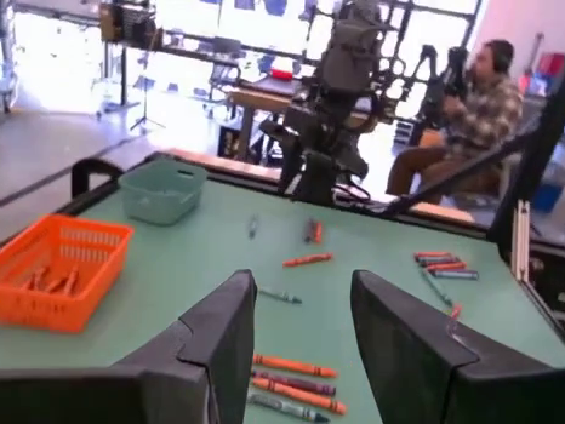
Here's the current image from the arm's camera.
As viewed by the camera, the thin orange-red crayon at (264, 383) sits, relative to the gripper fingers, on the left.
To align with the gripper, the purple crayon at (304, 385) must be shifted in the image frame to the left.
